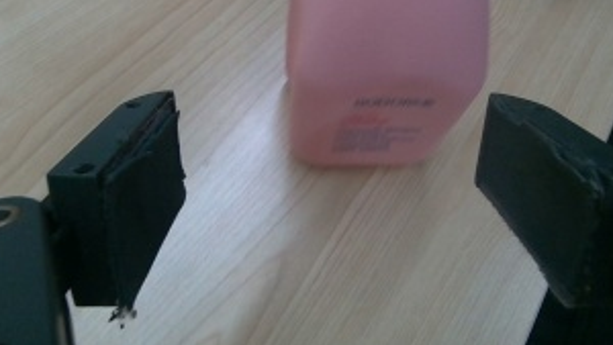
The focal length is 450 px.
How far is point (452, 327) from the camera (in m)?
0.180
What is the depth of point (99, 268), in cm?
7.5
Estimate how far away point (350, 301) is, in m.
0.182
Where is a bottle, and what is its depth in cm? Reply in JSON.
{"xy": [387, 17], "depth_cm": 13.5}
